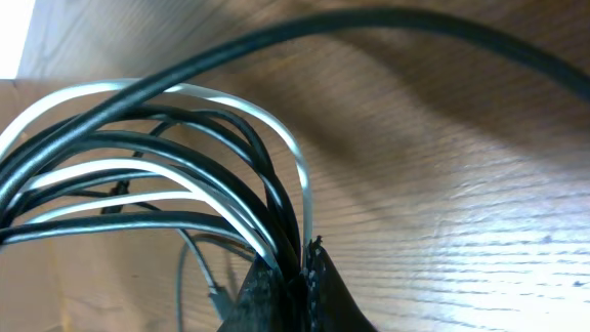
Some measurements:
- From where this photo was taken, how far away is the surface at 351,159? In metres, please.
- 0.174 metres
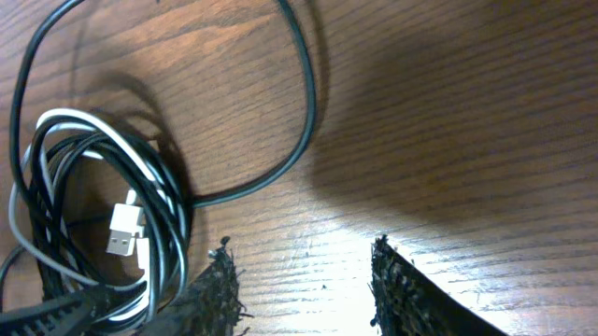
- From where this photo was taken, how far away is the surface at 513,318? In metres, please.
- 0.114 metres
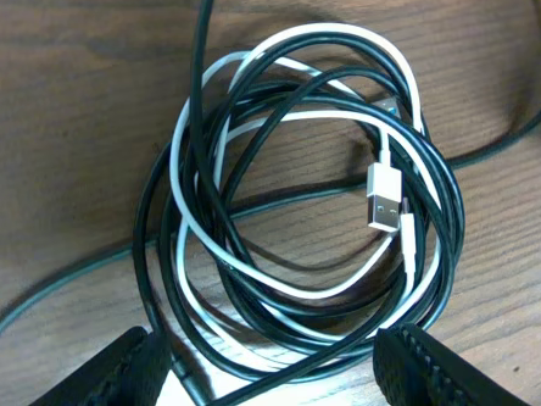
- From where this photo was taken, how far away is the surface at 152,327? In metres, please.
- 0.157 metres
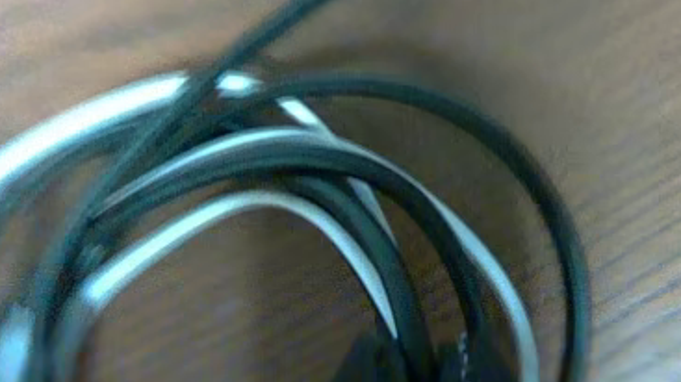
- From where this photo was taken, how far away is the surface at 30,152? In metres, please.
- 0.149 metres
